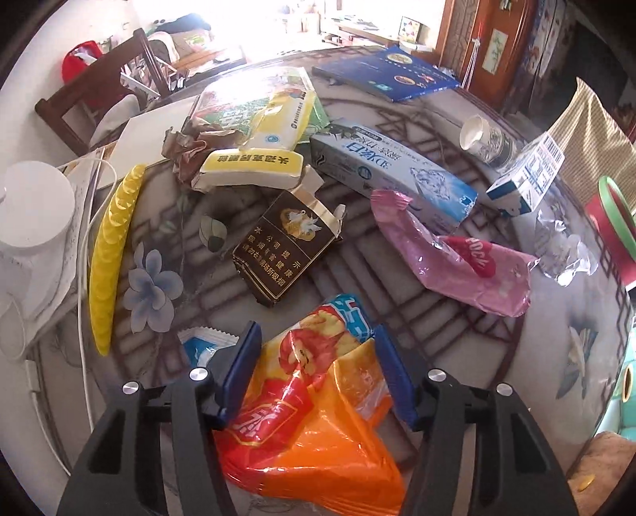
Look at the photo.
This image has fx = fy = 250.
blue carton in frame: 1
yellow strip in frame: 1
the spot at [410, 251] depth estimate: 15.7 cm
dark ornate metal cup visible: 0
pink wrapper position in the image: [456, 258]
